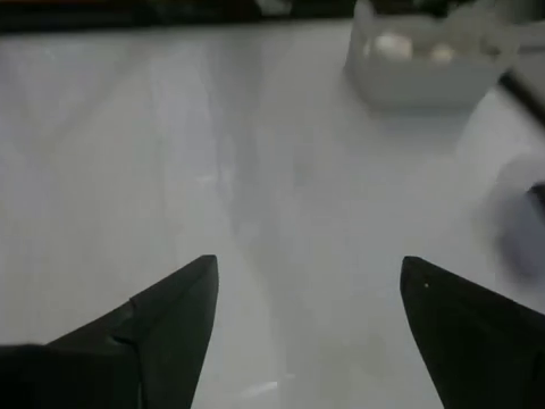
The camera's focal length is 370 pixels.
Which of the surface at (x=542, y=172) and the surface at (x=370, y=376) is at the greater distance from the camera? The surface at (x=542, y=172).
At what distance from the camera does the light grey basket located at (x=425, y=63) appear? About 427 millimeters.
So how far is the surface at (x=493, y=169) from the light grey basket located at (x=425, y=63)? About 159 millimeters.
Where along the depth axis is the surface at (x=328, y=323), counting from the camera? About 315 millimeters.
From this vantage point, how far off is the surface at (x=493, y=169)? About 455 millimeters.
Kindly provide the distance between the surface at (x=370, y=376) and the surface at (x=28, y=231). About 322 millimeters.
